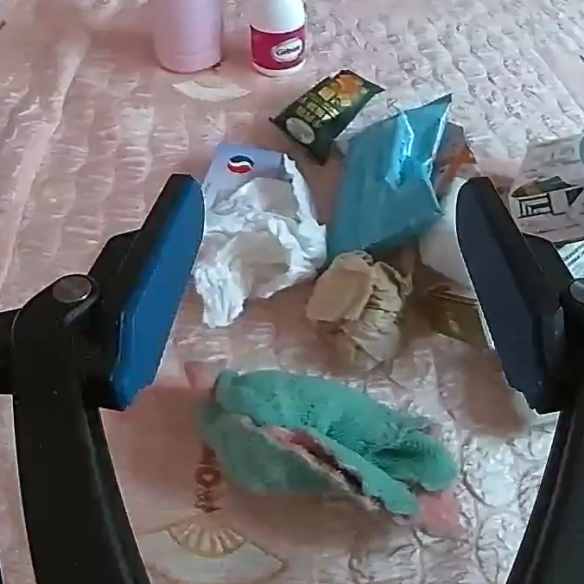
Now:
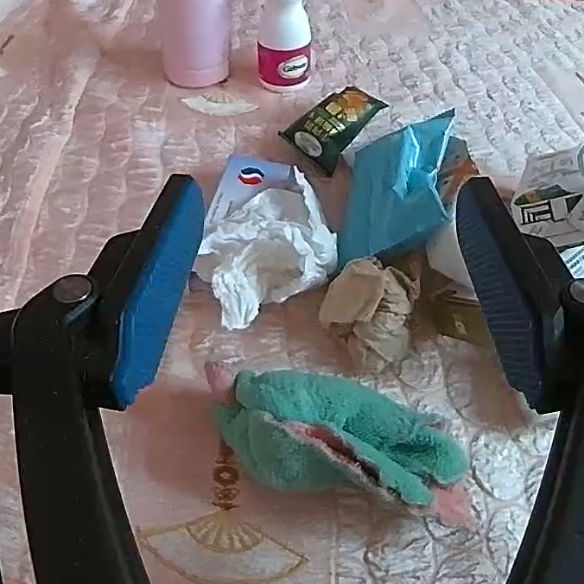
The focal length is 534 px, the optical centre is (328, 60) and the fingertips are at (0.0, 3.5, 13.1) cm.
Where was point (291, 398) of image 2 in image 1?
[272, 402]
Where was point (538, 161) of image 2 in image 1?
[539, 149]
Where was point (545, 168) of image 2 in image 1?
[545, 157]
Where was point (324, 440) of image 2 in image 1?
[305, 446]
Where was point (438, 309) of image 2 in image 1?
[432, 306]
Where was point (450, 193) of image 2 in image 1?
[445, 184]
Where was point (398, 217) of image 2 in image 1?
[391, 208]
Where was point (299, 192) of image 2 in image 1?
[288, 181]
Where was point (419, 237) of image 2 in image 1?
[411, 230]
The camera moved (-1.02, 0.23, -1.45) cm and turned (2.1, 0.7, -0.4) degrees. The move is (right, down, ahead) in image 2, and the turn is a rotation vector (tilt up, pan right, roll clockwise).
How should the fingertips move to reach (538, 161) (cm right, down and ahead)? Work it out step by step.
Same point in image 1: (539, 149)
Lens distortion: too large to triangulate
Depth ≈ 31.2 cm
Right of the camera ≈ 13.2 cm
Down from the camera ≈ 6.3 cm
Offset = (right, down, depth) - fingertips = (13.2, 6.3, 31.2) - (0.0, 3.5, 13.1) = (13.2, 2.8, 18.1) cm
Between the fingers? no
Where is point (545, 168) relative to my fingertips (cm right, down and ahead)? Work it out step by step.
Same point in image 1: (545, 157)
Lens distortion: too large to triangulate
Depth ≈ 29.9 cm
Right of the camera ≈ 13.1 cm
Down from the camera ≈ 6.5 cm
Offset = (right, down, depth) - fingertips = (13.1, 6.5, 29.9) - (0.0, 3.5, 13.1) = (13.1, 3.0, 16.8) cm
Between the fingers? no
